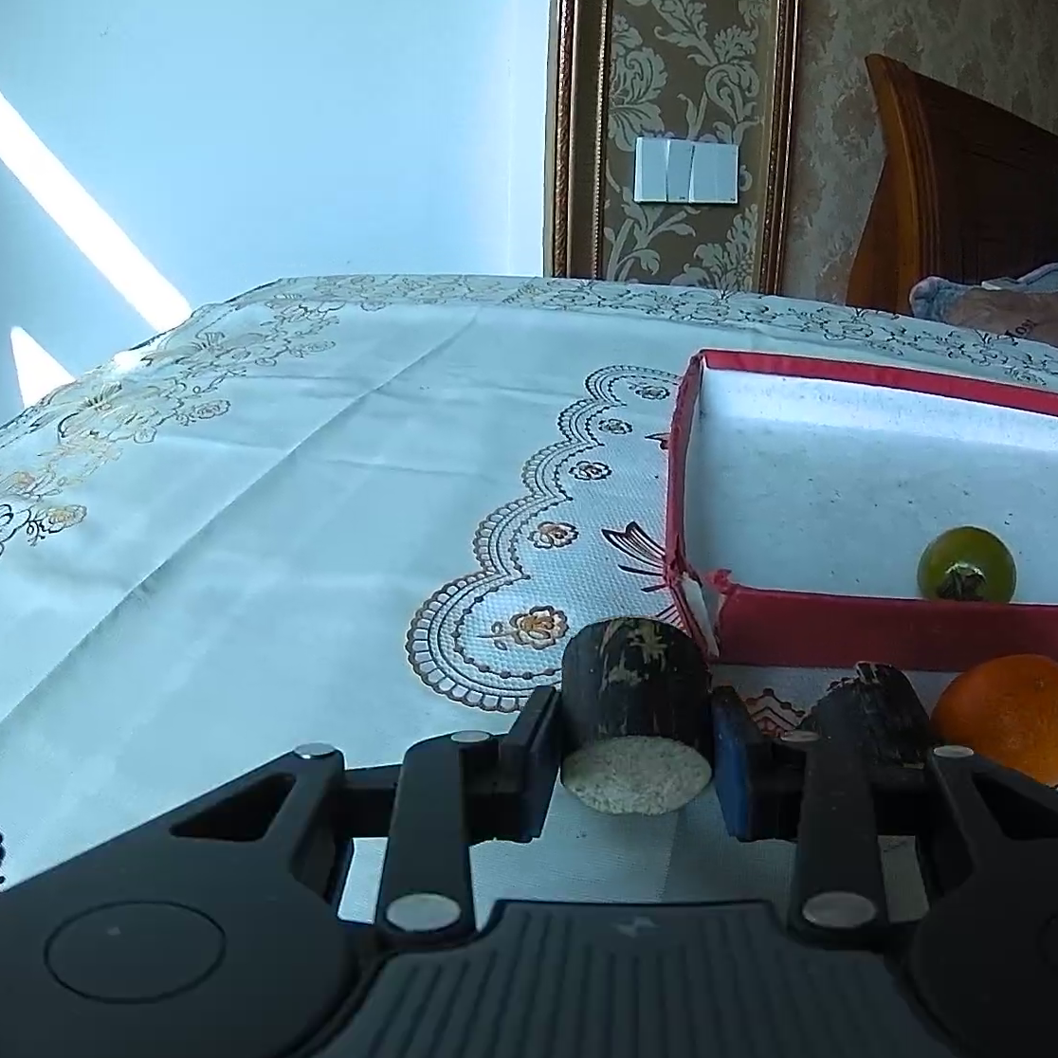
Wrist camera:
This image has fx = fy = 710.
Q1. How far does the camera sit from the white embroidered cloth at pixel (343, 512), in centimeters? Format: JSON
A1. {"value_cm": 26.4}

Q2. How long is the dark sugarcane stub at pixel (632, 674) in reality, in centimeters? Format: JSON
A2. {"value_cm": 4.0}

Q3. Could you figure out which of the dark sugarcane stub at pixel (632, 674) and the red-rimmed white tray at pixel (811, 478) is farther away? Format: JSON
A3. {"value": "red-rimmed white tray"}

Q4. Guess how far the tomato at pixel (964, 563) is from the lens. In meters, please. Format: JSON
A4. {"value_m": 0.209}

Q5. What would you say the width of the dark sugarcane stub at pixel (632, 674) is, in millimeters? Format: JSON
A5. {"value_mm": 28}

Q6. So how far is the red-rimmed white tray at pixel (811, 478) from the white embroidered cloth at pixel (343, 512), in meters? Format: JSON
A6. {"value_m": 0.197}

